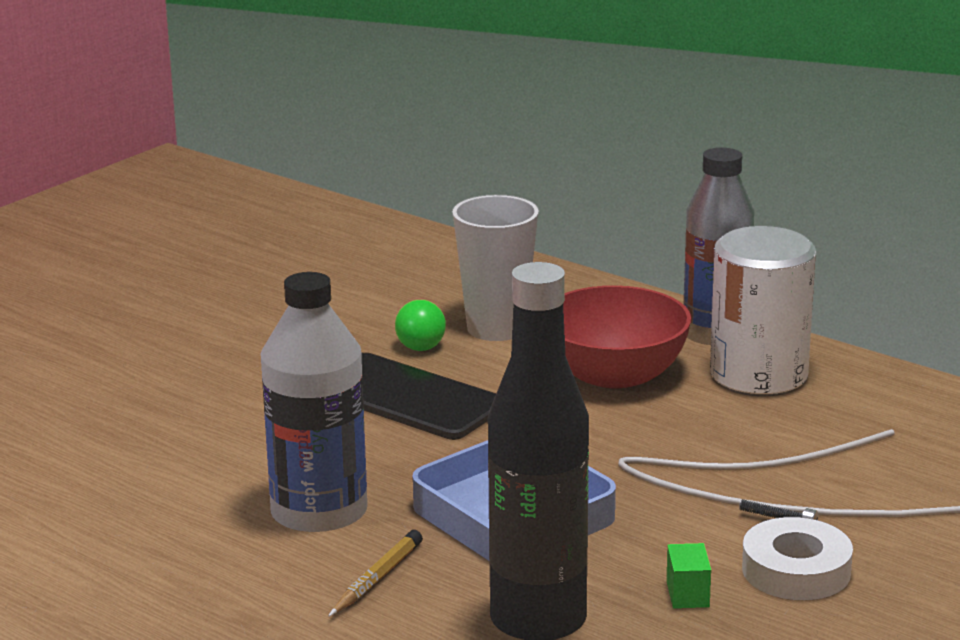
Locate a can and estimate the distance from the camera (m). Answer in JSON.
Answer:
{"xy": [762, 310], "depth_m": 1.503}

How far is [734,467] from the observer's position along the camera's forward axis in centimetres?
143.5

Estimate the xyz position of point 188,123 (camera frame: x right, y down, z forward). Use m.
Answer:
(-0.651, -0.439, 4.606)

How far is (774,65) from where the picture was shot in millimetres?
4924

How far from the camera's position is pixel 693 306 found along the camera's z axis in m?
1.61

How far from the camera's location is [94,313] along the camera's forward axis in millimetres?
1685

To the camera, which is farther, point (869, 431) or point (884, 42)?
point (884, 42)

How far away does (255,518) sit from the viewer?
4.547 ft

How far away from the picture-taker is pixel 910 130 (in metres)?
4.51

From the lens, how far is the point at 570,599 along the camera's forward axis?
1.25 meters

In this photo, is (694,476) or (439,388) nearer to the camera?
(694,476)

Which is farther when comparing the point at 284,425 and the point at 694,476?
the point at 694,476

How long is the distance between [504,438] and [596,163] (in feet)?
10.44

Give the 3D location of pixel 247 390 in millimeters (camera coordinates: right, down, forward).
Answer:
(-175, 53, 1557)

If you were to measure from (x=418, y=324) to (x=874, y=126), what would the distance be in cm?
311.1

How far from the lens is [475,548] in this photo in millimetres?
1343

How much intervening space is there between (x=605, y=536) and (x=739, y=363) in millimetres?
229

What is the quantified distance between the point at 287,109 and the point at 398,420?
3247mm
